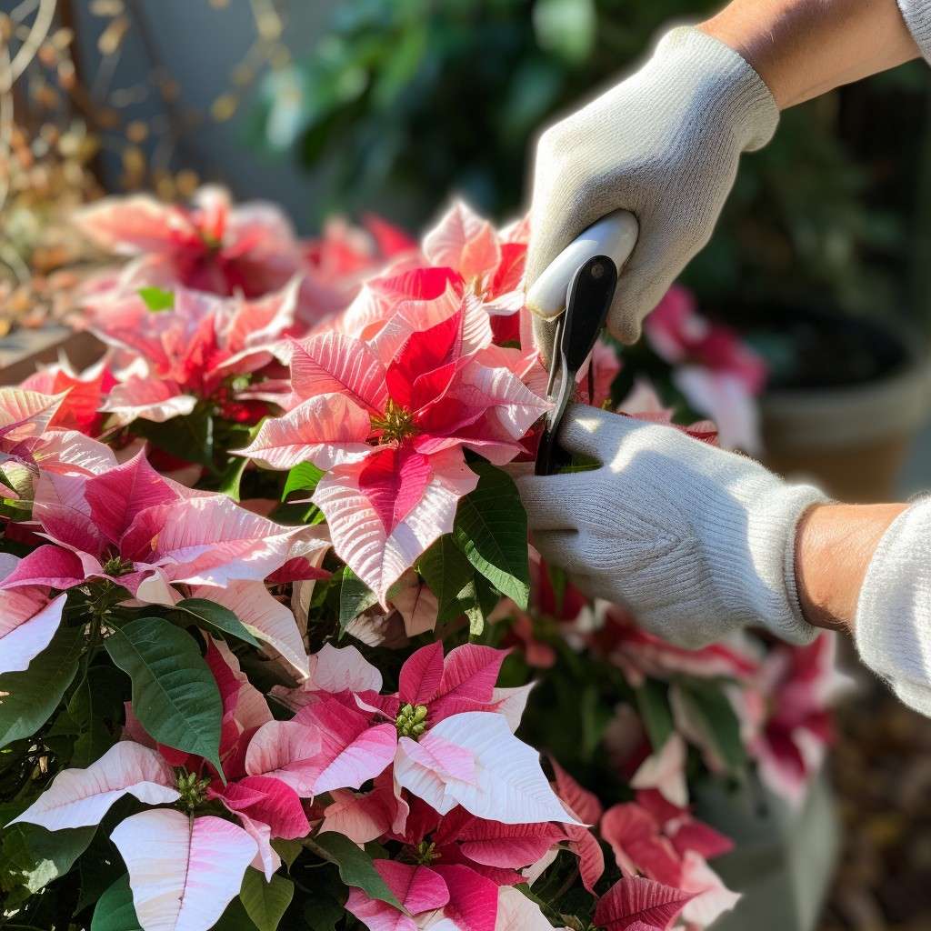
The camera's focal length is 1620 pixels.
Q1. Width across the white knitted glove seen at (646, 169), please. (Unit: m) Format: JSON
A1. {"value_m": 0.100}

Q2. What is the longest measurement of the knitted glove cuff seen at (762, 555) (m)? Format: JSON
A2. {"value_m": 0.080}

Q3. what is distance of the pruning shears to the camera
(Unit: m) Format: JSON
A3. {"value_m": 0.833}

